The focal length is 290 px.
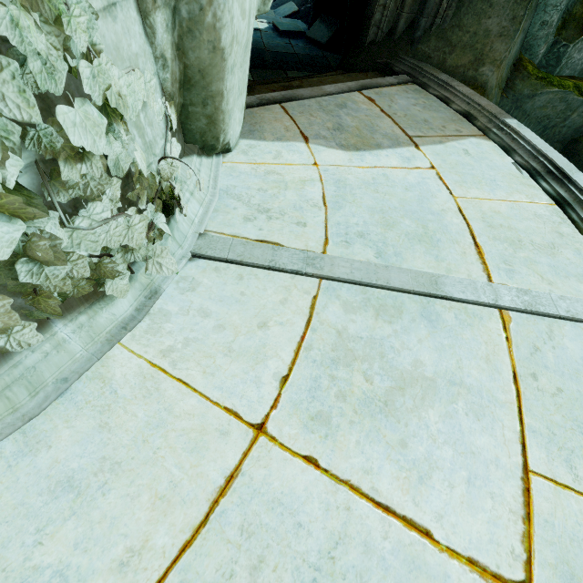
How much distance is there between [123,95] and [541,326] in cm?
309

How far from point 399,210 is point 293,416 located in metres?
2.19

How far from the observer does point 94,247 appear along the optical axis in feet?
4.88

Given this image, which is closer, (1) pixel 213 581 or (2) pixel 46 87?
(2) pixel 46 87

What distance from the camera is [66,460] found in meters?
1.40

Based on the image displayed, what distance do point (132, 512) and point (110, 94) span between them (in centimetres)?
187

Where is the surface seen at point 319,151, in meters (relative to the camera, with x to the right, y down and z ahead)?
(0.31, -1.58, 3.29)

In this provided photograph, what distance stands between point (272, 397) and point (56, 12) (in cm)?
186

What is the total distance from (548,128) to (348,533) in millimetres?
7232

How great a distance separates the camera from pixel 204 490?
140cm

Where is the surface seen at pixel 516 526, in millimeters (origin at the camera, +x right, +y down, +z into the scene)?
(1140, 1190, 1474)

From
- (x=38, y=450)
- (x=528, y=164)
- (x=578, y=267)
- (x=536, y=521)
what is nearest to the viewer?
(x=38, y=450)

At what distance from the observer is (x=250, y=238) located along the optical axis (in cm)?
239

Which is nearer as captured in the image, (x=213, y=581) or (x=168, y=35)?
(x=213, y=581)

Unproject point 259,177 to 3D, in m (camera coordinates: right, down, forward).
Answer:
(-0.32, -1.13, 2.88)

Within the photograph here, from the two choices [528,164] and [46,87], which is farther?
[528,164]

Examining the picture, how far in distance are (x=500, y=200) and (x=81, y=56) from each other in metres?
3.73

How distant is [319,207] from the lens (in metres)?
2.73

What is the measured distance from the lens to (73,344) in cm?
163

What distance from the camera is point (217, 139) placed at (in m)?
2.68

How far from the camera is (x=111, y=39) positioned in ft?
4.62

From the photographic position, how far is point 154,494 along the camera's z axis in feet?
4.48

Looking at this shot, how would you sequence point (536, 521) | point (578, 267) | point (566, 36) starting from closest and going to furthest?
1. point (536, 521)
2. point (578, 267)
3. point (566, 36)
